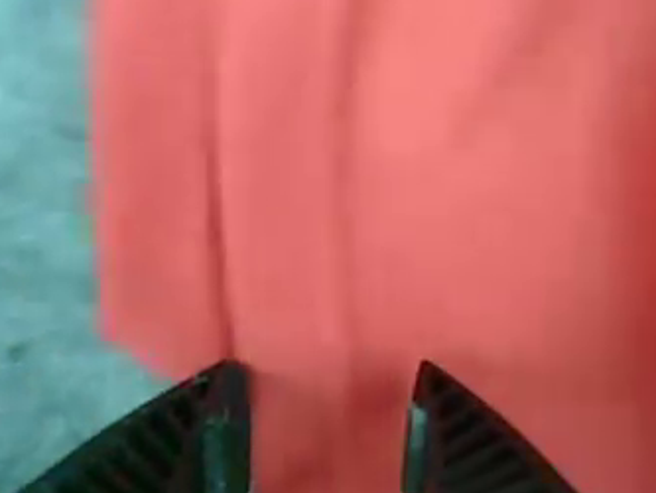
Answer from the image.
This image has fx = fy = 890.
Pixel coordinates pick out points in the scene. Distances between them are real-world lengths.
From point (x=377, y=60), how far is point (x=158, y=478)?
I get 5.9 cm.
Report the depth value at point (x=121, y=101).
11.5 cm, roughly.
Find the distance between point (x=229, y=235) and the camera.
Estimated at 12.4 cm.
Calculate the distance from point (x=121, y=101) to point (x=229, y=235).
roughly 2.3 cm
